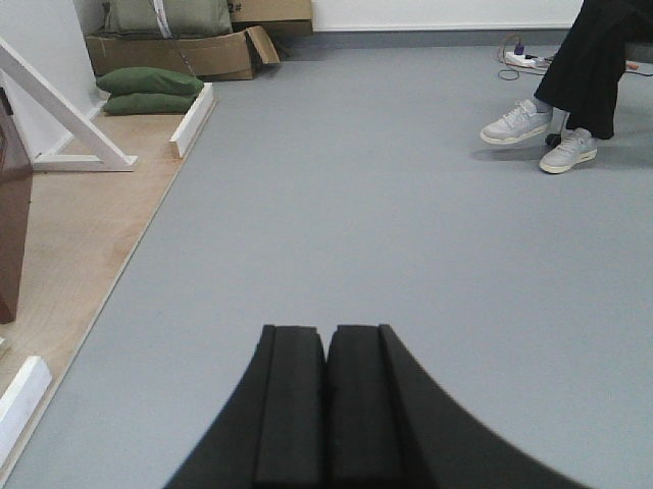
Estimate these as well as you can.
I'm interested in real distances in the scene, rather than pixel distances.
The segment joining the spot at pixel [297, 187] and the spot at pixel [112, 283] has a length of 0.7 metres.
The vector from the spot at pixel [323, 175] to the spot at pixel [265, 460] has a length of 1.9 metres.
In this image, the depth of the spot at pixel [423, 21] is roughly 3.2 metres.
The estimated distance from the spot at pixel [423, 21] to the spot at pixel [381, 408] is 3.4 metres.
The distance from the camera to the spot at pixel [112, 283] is 1.5 metres.
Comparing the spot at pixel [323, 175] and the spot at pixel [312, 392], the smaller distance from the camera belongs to the spot at pixel [312, 392].
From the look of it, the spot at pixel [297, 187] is 1.9 metres from the camera.
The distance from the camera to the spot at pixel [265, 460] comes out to 0.1 metres.
